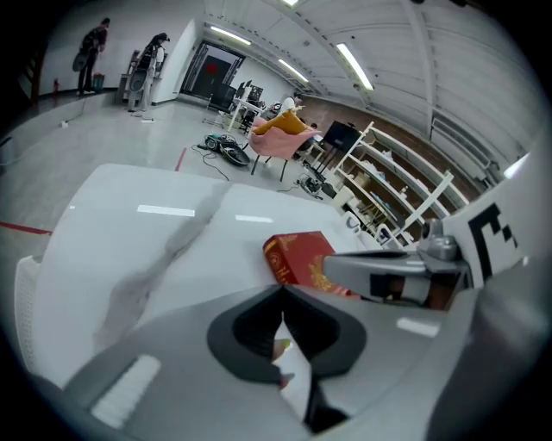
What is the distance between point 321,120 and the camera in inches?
152.57

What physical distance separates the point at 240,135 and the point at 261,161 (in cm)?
129.5

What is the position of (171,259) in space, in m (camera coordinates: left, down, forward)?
(0.159, 0.058, 0.153)

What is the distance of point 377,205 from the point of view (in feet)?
7.177

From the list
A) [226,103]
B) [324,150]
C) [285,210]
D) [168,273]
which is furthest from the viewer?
[324,150]

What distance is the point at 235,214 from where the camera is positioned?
0.287 metres

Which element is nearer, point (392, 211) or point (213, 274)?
point (213, 274)

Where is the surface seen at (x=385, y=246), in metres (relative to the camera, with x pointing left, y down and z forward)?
(-1.956, 0.504, 2.014)

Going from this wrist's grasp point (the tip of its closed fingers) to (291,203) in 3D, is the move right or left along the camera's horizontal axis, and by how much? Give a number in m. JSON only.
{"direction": "right", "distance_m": 0.036}

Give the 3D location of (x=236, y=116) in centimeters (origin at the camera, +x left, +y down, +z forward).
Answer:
(118.5, -282.4, 289.2)

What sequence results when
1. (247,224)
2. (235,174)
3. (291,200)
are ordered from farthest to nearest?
1. (235,174)
2. (291,200)
3. (247,224)

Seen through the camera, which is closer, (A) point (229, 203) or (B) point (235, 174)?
(A) point (229, 203)

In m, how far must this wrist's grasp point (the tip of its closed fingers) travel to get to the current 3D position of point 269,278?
0.129

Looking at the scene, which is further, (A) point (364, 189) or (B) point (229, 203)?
(A) point (364, 189)

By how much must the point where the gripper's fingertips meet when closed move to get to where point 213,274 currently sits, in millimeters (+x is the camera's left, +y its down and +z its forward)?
(110, 30, 67)

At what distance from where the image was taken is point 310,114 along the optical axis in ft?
13.834

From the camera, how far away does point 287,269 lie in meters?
0.203

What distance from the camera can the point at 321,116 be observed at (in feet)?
12.720

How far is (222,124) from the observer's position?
263.1 cm

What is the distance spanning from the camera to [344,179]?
3085 mm

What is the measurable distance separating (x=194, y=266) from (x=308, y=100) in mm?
6838

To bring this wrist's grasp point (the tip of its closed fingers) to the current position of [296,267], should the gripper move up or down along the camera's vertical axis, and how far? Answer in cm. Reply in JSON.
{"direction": "down", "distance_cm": 2.6}

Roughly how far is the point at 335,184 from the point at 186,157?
10.460 ft

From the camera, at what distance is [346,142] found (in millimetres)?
2883

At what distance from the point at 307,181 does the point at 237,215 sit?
7.137ft

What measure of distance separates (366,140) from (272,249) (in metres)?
4.062

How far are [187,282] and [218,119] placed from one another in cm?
444.2
